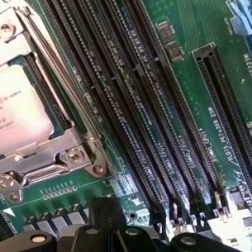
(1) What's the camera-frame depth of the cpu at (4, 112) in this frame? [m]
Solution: 0.156 m
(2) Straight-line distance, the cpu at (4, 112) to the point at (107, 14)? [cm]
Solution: 6.9 cm
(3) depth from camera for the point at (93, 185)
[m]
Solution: 0.175 m
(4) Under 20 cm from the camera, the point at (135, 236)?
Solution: yes
